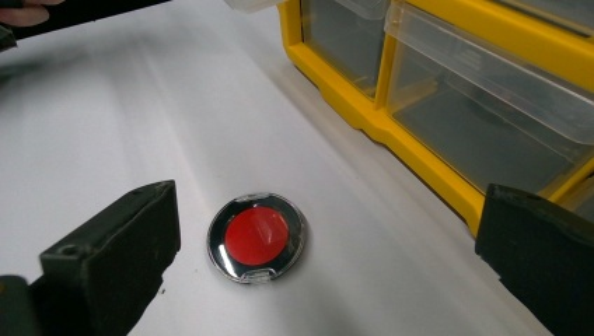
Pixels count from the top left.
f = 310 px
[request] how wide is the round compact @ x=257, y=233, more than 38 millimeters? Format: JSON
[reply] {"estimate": true}
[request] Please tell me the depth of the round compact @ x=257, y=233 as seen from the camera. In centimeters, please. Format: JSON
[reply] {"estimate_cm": 19.3}
